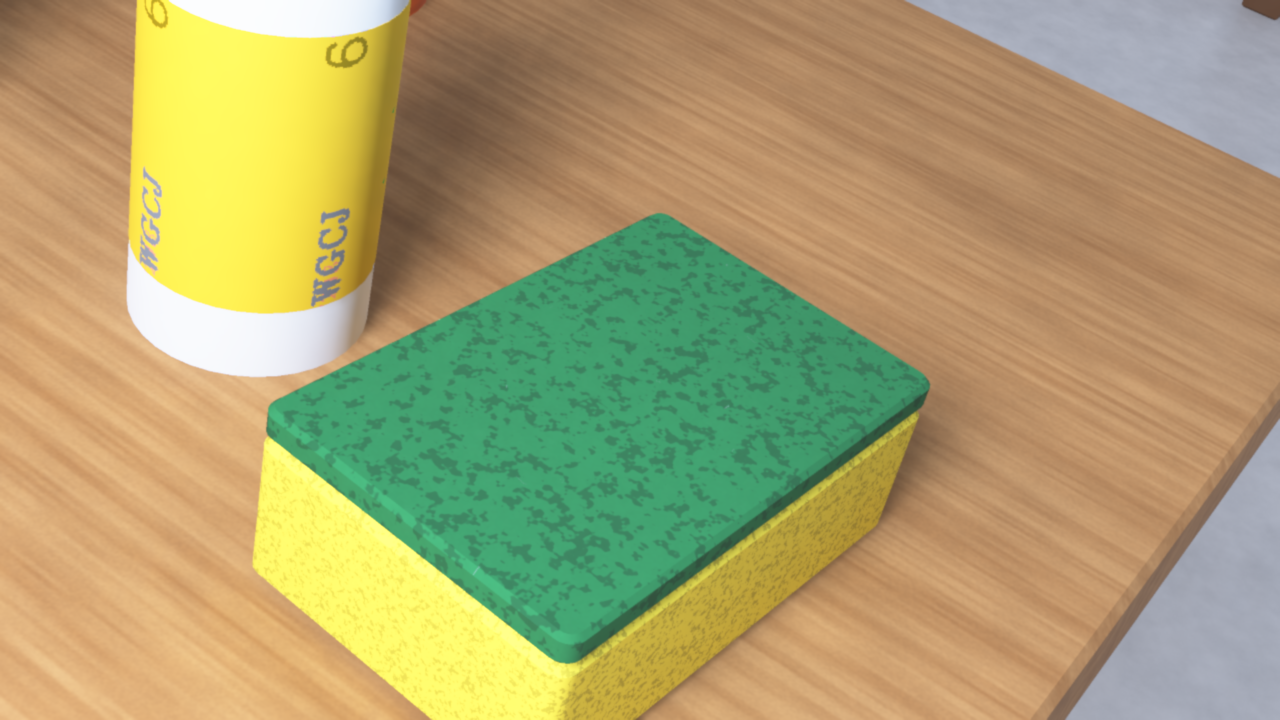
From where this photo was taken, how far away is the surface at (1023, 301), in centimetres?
approx. 41.3 cm
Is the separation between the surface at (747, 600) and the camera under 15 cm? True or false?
false
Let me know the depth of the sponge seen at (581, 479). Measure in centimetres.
approx. 27.5 cm
